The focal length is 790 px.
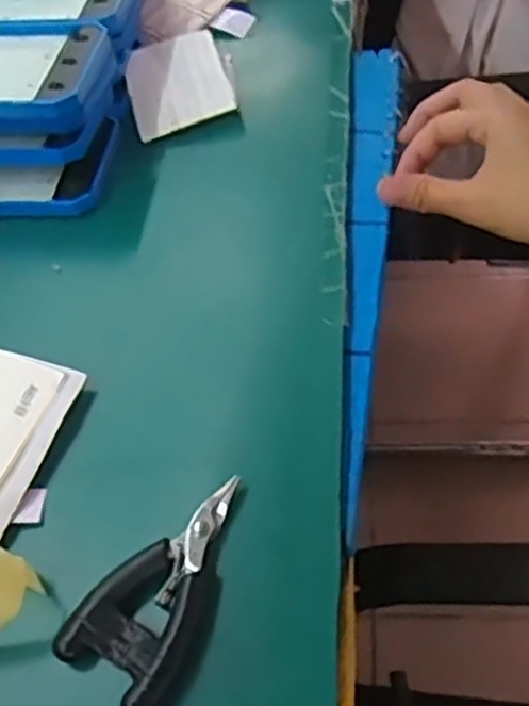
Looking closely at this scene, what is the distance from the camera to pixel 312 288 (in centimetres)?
40.5

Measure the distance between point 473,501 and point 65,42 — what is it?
35.30 inches

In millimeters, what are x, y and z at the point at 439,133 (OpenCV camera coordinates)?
(98, -122, 440)

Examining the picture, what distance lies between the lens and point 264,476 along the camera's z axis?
1.146 feet

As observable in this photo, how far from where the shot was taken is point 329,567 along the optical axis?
31.9 centimetres

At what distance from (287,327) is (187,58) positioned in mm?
244

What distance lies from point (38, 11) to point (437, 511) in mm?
866

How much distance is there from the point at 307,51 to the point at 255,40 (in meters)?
0.048

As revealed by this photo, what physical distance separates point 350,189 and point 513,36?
416 millimetres

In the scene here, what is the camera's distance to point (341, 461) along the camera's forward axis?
34.1 centimetres

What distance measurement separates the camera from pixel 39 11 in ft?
1.773

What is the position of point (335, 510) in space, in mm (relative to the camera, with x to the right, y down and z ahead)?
(31, 66, 329)

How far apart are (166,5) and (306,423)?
40.0 centimetres

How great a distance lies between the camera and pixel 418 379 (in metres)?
1.446

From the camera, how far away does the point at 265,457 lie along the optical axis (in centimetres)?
35.4

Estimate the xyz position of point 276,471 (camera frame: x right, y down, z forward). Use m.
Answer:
(0.006, 0.052, 0.348)

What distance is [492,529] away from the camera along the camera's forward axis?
3.762 ft

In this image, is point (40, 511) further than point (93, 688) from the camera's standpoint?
Yes

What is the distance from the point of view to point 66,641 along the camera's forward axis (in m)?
0.307
